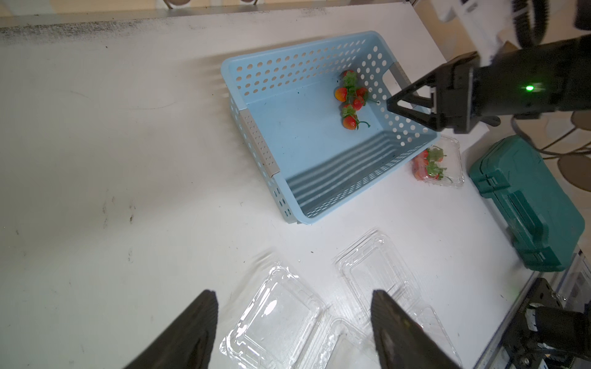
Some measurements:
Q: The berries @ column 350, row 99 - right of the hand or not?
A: yes
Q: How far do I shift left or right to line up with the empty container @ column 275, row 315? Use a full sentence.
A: The left/right displacement of the empty container @ column 275, row 315 relative to the tool tip is 1.0 inches to the left.
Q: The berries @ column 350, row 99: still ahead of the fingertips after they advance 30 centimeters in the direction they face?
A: yes
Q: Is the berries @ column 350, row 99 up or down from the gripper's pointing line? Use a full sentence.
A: In the gripper's own frame, pointing straight at the berries @ column 350, row 99 requires the gripper to move up.
